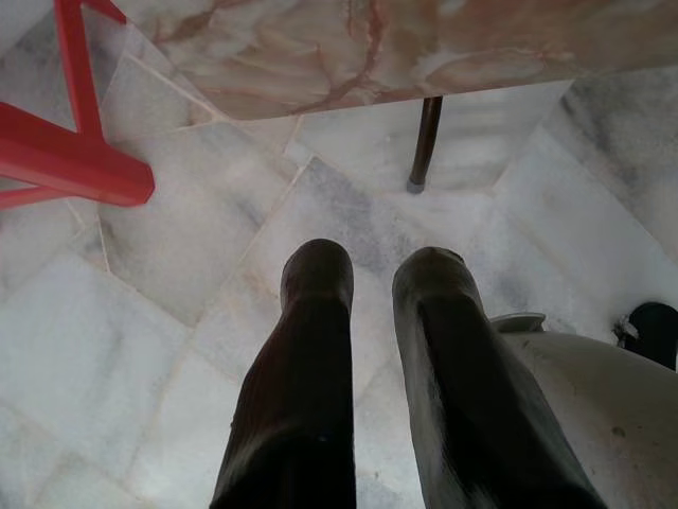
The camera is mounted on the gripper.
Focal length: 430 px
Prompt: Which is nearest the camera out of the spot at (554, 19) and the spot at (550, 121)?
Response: spot at (554, 19)

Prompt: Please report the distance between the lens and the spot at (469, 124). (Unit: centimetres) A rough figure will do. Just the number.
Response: 62

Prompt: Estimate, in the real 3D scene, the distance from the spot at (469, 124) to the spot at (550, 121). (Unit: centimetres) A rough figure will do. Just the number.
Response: 12

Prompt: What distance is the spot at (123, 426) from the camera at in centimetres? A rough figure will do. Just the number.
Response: 69

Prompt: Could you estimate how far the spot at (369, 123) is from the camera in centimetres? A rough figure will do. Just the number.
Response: 63

